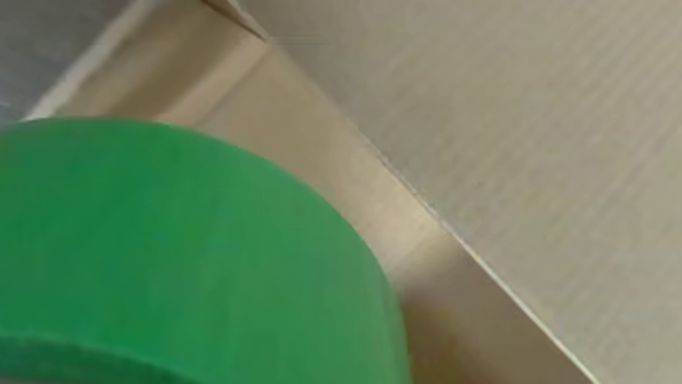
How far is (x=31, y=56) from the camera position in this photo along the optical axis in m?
0.26

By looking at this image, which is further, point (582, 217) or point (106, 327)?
point (582, 217)

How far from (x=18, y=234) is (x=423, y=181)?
9.0 cm

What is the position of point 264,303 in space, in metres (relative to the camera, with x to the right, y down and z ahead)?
(-0.007, 0.011, 0.071)

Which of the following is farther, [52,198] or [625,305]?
[625,305]

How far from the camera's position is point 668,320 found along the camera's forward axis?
0.497 feet

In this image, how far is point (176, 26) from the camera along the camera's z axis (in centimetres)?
25.0

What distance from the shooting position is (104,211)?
0.07 m

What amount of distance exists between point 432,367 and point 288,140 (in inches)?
3.85

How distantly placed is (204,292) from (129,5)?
0.21m

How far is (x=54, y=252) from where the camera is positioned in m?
0.07

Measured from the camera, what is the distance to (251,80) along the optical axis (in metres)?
0.25

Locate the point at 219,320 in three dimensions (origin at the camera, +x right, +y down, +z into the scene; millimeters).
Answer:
(-11, 12, 65)

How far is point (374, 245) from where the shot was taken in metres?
0.25

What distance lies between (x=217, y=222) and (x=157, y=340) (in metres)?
0.02

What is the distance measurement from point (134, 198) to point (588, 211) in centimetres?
10.8

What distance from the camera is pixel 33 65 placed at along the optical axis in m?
0.26

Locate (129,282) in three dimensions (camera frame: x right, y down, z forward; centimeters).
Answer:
(-1.9, 0.8, 6.4)

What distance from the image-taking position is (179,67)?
0.25 metres
